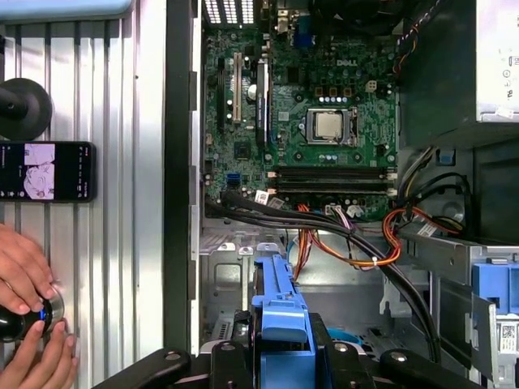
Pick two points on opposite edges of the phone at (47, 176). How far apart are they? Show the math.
Actual size: about 7.8 cm
Edges: (47, 202), (48, 142)
Size in the image = sqrt((48 - 47)^2 + (202 - 142)^2) = 60 px
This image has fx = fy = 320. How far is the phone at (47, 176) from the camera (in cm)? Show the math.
Depth = focal length * actual size / size in the image = 320 * 7.8 / 60 = 41.6 cm
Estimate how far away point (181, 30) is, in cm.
25.3
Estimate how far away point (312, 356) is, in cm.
11.3
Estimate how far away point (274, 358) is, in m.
0.114
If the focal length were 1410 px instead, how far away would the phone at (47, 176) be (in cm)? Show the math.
Depth = focal length * actual size / size in the image = 1410 * 7.8 / 60 = 183.3 cm
